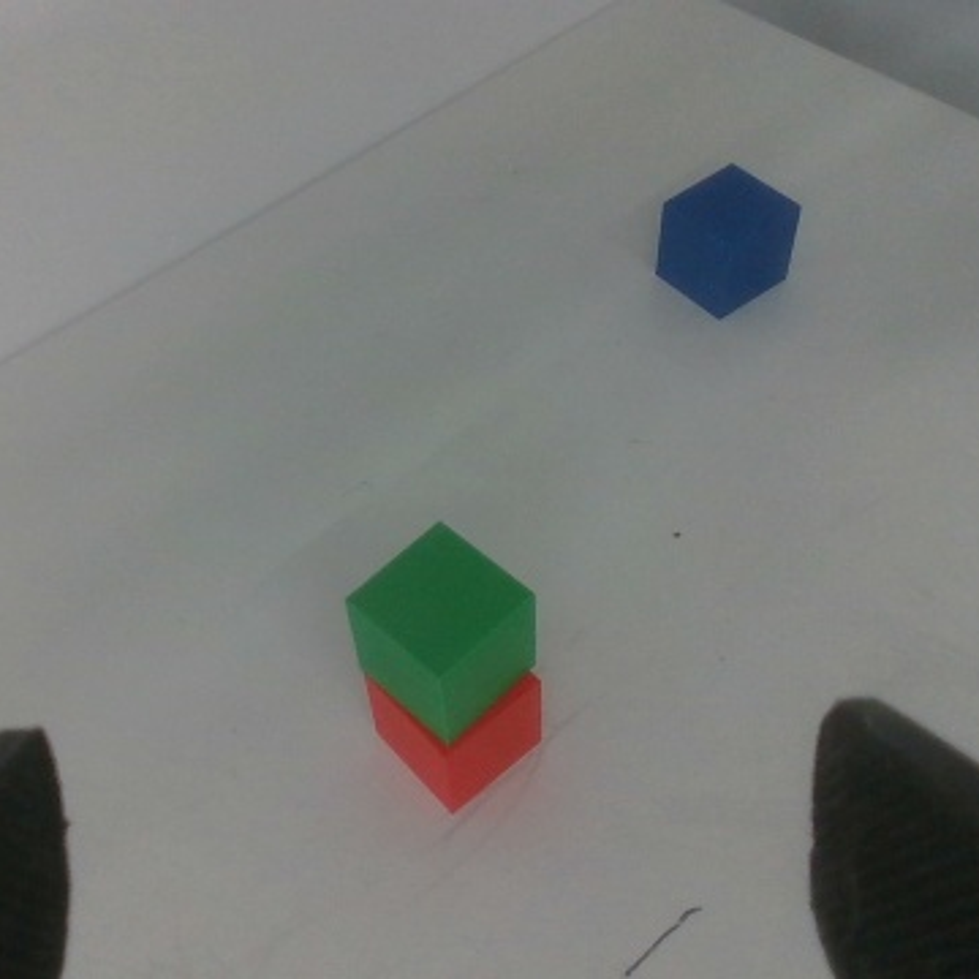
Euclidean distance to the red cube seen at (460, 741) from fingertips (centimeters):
37
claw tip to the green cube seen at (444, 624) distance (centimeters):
33
